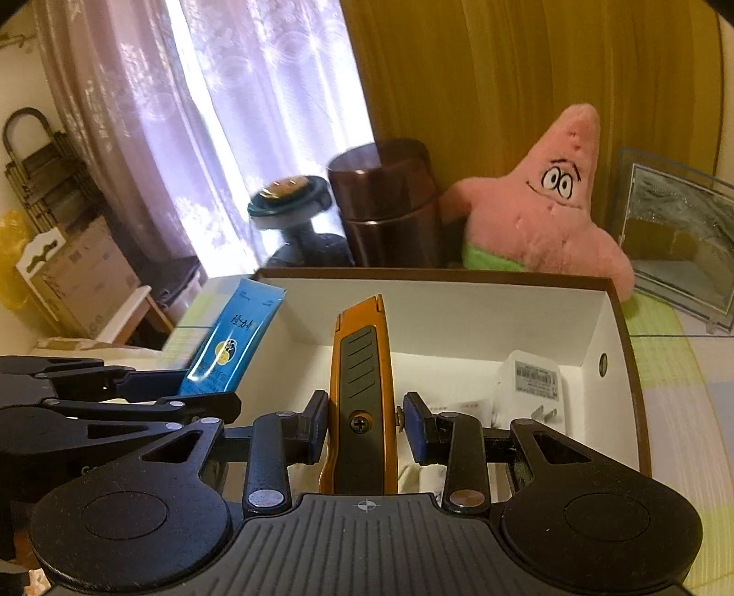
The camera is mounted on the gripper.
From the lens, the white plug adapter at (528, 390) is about 25.9 cm away.
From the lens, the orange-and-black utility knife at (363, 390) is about 13.7 cm away.
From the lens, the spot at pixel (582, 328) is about 26.9 cm away.
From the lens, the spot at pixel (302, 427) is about 10.1 cm away.
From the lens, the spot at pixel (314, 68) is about 100.8 cm away.
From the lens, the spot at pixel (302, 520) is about 5.2 cm away.
